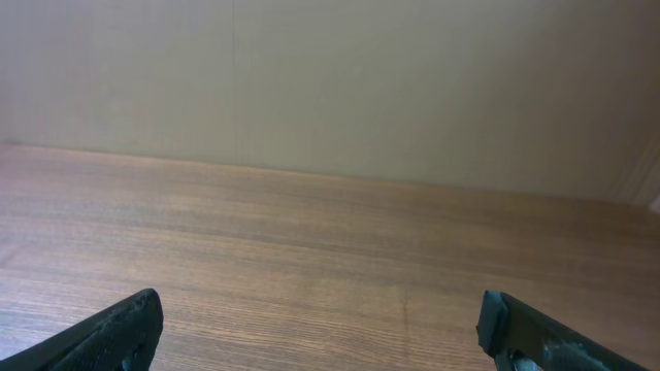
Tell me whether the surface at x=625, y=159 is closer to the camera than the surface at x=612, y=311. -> no
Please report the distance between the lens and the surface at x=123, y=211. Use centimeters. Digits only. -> 47.6
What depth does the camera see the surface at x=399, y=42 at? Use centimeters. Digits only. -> 53.5
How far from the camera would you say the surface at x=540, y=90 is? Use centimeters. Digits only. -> 54.5
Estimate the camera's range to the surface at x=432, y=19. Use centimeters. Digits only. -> 51.6
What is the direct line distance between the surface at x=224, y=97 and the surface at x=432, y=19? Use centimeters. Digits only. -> 37.2
